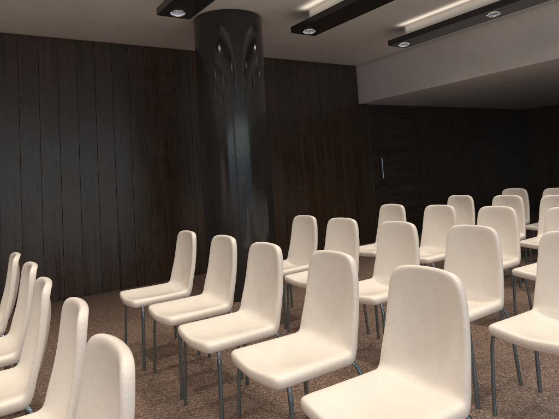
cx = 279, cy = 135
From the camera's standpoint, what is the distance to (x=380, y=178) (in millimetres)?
8713

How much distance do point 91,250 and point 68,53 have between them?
96.0 inches

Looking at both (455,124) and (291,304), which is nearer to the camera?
(291,304)

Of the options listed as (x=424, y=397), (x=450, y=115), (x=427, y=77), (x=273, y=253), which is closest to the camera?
(x=424, y=397)

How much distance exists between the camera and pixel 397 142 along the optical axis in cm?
906

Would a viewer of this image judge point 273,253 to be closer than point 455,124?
Yes

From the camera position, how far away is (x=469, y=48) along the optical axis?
671 cm

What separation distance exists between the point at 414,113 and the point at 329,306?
7449 millimetres

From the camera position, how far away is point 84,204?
5.85 m

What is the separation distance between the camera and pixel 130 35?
235 inches

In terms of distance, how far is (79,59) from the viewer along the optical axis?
600 cm

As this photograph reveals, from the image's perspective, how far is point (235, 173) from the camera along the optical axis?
5122 mm

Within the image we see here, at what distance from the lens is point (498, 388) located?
2.75 meters

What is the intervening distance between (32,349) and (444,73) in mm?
6311

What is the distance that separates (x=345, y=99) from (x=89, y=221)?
15.2ft

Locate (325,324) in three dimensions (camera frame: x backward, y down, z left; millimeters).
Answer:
(-2434, 961, -232)

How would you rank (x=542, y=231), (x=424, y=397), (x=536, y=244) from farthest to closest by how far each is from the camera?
(x=542, y=231)
(x=536, y=244)
(x=424, y=397)

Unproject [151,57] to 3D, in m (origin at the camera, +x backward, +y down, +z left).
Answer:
(-6.52, -1.07, 1.74)

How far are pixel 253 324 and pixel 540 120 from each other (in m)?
10.7

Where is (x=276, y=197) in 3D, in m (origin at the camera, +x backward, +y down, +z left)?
(-7.40, 0.95, 0.05)

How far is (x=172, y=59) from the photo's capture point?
6.68 metres

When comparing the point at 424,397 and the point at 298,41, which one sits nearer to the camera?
the point at 424,397

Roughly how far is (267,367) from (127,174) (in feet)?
14.8
